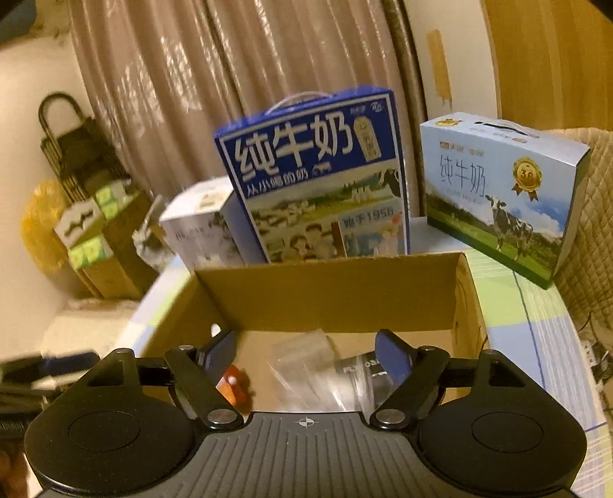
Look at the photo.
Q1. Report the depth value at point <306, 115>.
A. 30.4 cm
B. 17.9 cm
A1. A.

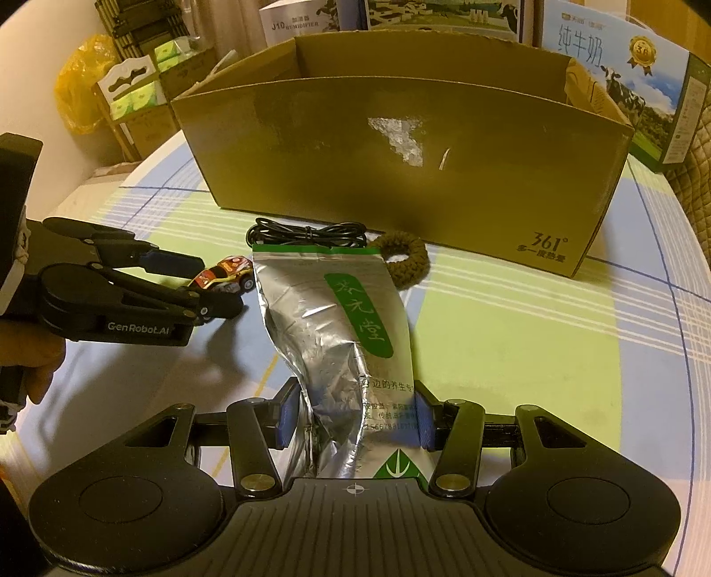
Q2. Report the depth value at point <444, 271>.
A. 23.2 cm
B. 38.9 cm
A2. A.

